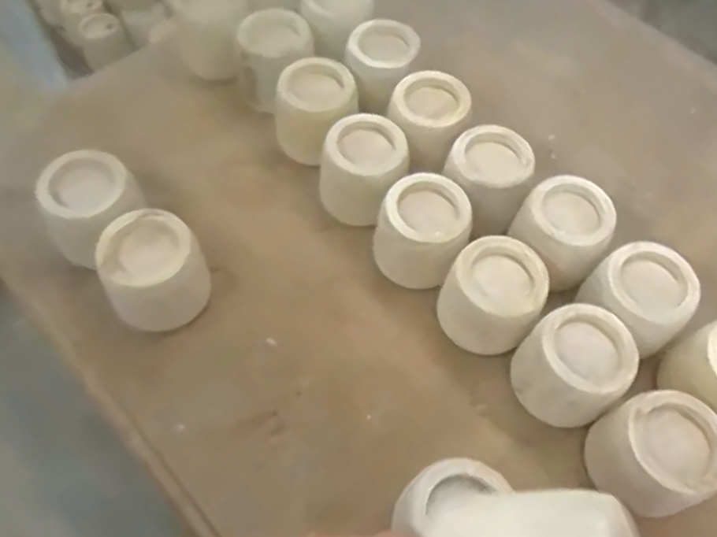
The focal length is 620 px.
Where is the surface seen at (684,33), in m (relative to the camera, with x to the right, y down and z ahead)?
(1.047, -0.756, 1.986)

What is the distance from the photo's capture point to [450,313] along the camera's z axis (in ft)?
2.780

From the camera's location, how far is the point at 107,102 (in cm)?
105.0

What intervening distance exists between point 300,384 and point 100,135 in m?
0.552

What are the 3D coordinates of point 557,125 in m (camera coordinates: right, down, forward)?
(0.344, -0.248, 1.070)

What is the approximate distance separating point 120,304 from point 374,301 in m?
0.348

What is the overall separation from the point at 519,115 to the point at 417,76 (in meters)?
0.246

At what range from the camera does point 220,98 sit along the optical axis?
106.5 cm

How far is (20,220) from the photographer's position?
0.951 meters

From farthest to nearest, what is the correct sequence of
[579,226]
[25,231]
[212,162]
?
1. [212,162]
2. [25,231]
3. [579,226]

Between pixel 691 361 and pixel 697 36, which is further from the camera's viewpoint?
pixel 697 36

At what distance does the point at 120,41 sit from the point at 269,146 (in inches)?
40.78

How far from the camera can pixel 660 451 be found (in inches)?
27.61

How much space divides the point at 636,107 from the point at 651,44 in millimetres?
207

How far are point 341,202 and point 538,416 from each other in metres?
0.405

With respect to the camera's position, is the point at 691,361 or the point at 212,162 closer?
the point at 691,361

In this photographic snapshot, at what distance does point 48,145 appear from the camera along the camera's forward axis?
1.011 metres

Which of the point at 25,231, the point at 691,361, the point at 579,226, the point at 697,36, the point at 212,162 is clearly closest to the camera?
the point at 691,361

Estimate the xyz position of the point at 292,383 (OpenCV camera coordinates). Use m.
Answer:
(-0.090, 0.158, 0.846)

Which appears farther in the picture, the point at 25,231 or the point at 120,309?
the point at 25,231

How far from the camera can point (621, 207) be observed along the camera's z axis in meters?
0.995

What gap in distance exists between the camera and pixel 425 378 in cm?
85.2

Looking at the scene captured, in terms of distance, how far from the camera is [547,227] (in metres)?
0.854
